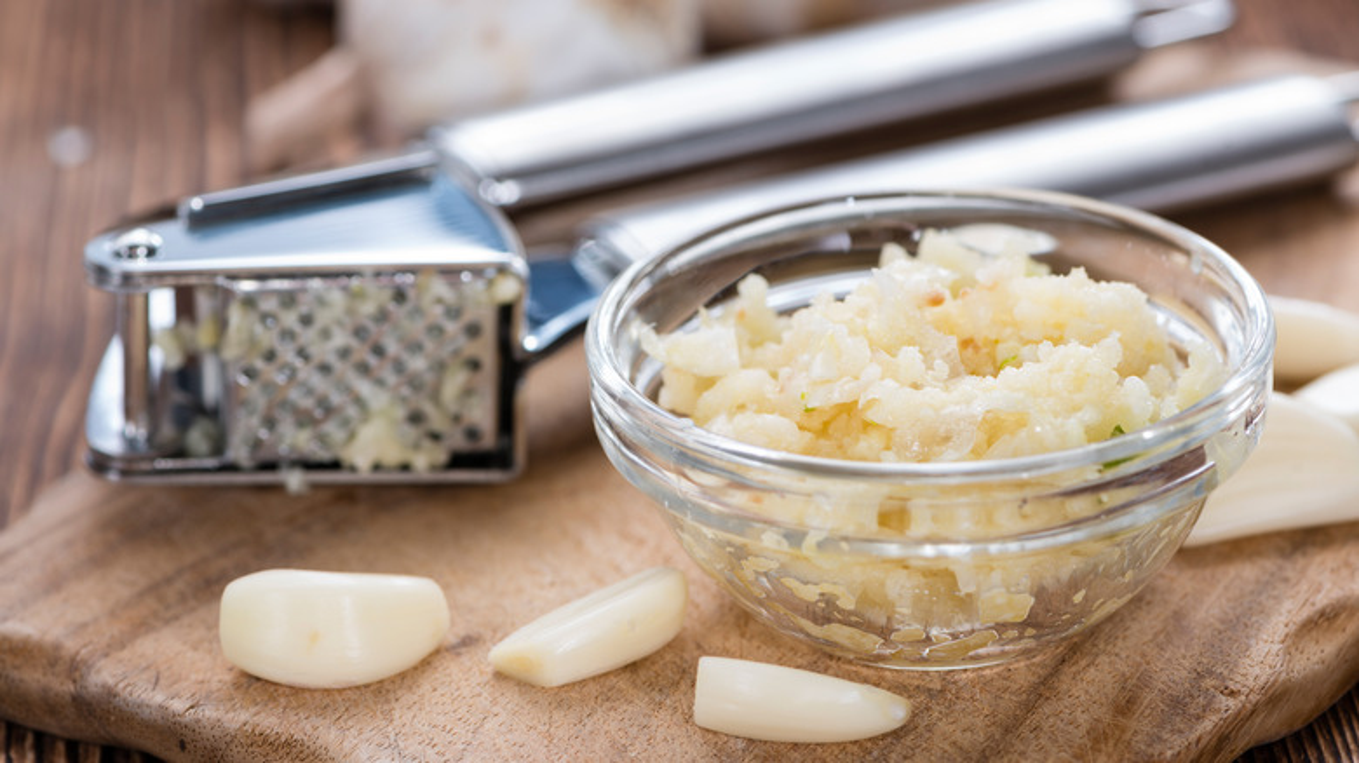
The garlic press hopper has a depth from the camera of 31.4cm.
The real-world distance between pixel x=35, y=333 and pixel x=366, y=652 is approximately 12.7cm.
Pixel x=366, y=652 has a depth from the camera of 27.4cm.
